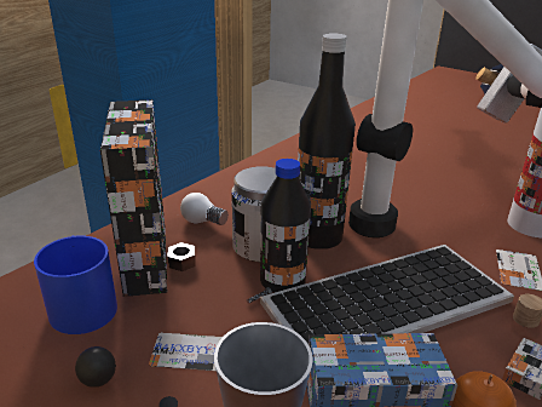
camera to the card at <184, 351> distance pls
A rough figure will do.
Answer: 62 cm
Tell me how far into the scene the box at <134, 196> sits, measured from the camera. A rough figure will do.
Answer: 63 cm
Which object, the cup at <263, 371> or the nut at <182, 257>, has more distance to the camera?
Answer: the nut
